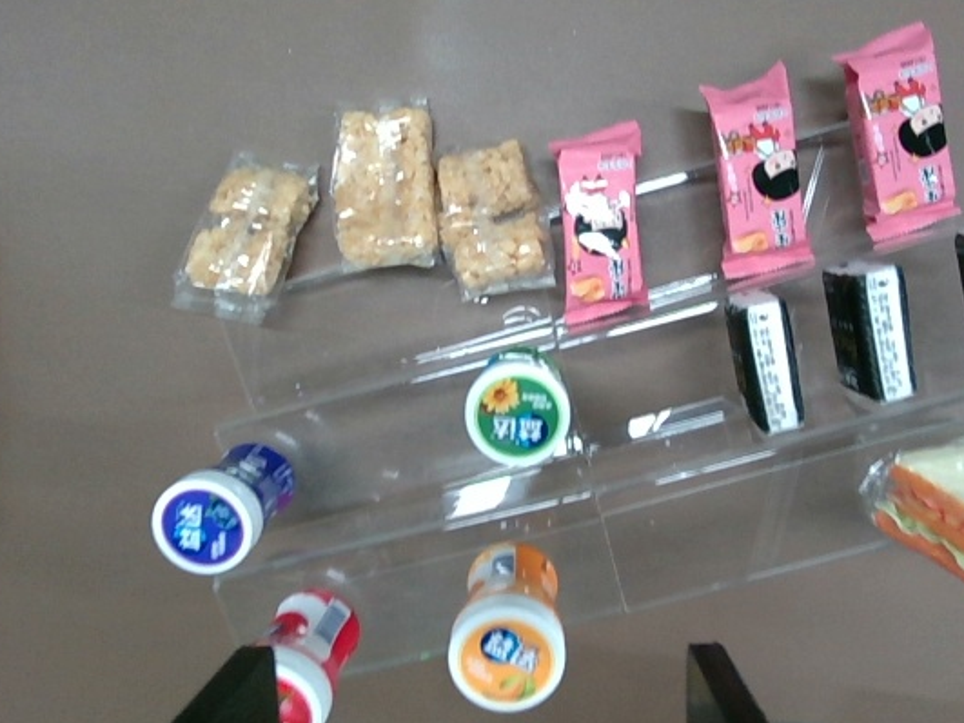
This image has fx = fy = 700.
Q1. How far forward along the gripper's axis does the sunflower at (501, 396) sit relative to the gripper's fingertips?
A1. 8.5 inches.

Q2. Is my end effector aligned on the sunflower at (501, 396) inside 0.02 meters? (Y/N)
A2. N.

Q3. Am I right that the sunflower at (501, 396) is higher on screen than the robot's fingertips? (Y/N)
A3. Y.

